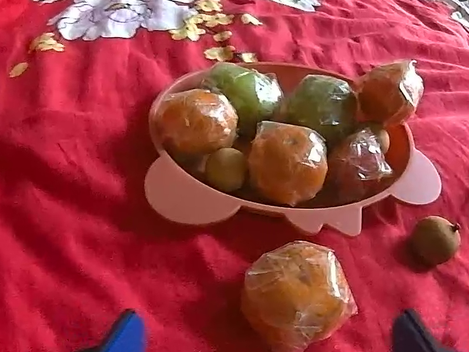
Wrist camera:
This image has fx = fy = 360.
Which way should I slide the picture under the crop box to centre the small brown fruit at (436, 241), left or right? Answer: left
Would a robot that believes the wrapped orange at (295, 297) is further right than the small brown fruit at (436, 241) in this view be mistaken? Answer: yes
